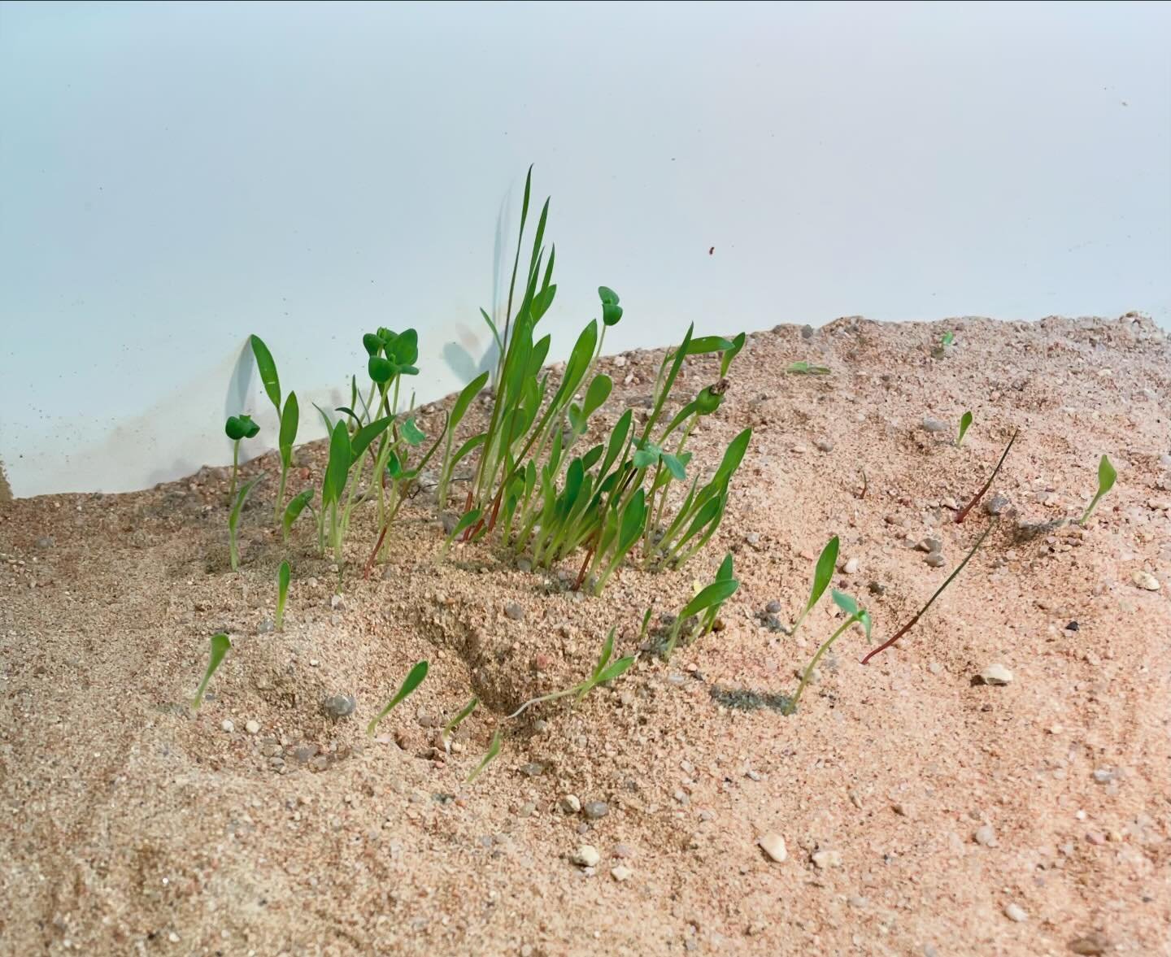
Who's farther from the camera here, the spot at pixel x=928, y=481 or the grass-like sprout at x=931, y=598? the spot at pixel x=928, y=481
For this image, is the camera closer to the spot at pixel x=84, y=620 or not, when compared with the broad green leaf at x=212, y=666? nope
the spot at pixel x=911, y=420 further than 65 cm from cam nope
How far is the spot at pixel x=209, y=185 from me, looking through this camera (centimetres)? around 44.2 cm
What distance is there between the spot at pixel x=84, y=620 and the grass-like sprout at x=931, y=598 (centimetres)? around 24.0 cm
